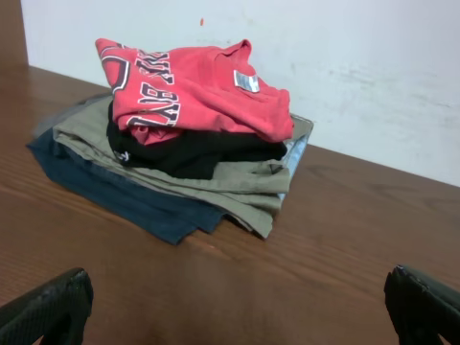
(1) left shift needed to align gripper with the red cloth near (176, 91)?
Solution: Yep
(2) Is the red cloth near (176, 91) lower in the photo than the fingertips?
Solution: Nope.
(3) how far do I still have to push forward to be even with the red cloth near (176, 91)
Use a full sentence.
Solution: For the fingertips to be even with the red cloth near (176, 91), the arm must advance 29.1 centimetres.
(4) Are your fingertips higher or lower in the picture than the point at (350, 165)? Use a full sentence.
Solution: The fingertips are lower in the picture.
